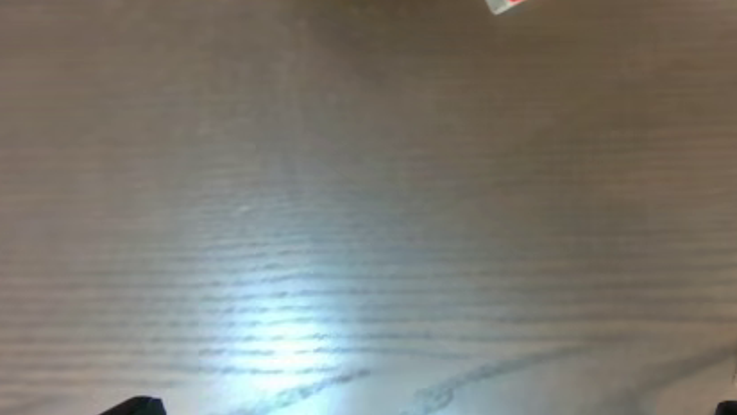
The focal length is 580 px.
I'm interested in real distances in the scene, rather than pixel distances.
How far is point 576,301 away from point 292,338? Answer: 0.137 m
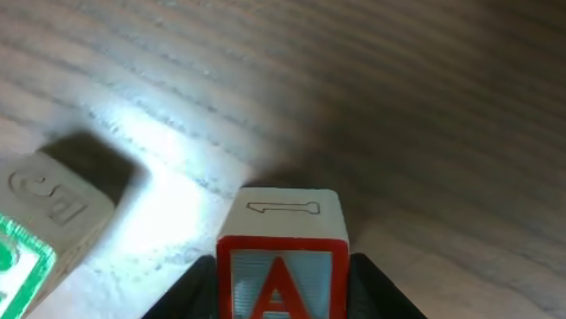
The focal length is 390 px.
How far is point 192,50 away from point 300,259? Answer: 0.061 m
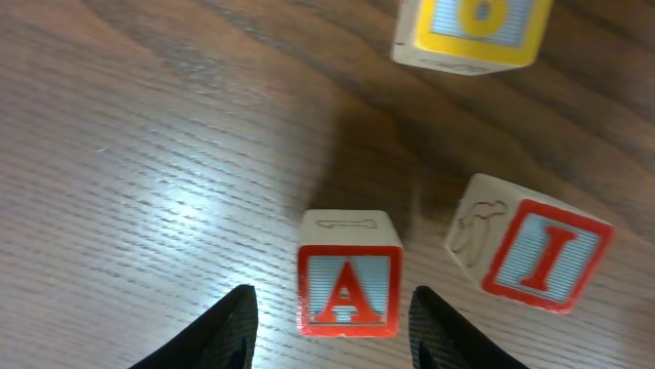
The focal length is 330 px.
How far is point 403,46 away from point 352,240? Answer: 0.054 m
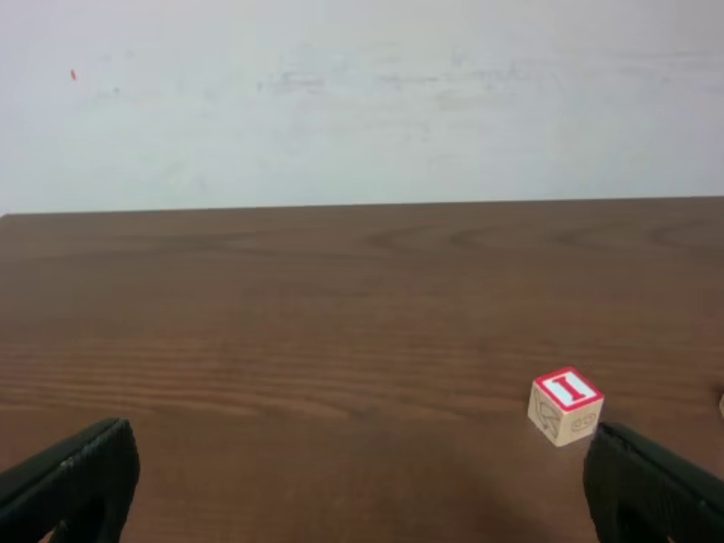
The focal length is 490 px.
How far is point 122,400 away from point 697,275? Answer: 0.492 m
